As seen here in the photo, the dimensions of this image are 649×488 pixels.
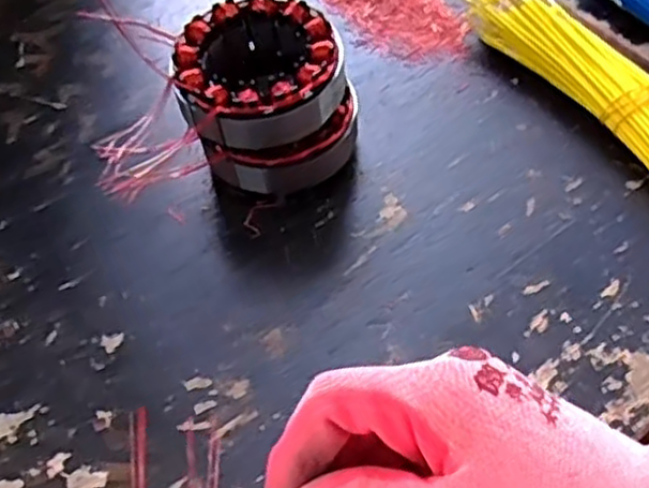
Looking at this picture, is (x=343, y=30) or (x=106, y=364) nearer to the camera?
(x=106, y=364)

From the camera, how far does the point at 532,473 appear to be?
0.736 feet

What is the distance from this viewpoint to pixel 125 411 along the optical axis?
0.365 meters

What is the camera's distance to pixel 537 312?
0.382m

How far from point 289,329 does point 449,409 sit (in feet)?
0.528

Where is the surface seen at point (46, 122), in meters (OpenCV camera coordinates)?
(-0.171, -0.075, 0.479)

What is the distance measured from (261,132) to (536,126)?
17.0 cm

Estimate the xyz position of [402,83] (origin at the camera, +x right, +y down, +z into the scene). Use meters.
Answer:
(0.048, -0.099, 0.479)

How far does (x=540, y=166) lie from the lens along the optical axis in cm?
43.7

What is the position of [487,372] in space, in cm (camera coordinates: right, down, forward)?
(5.1, 4.0, 24.5)

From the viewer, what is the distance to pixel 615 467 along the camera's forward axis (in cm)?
22.7

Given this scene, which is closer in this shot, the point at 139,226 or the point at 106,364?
the point at 106,364

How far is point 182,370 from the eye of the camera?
376mm

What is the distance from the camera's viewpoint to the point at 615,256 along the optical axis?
397 mm

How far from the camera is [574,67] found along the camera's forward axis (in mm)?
443

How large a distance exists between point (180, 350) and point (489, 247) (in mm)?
168

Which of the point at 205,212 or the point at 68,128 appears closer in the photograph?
the point at 205,212

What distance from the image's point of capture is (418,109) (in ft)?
1.533

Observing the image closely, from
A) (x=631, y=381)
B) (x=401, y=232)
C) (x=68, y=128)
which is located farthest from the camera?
(x=68, y=128)

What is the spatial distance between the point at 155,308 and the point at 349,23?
235 millimetres

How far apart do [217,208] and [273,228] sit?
35 mm

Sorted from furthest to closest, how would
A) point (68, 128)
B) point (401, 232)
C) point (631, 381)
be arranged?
1. point (68, 128)
2. point (401, 232)
3. point (631, 381)

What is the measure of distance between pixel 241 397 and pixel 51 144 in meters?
0.210
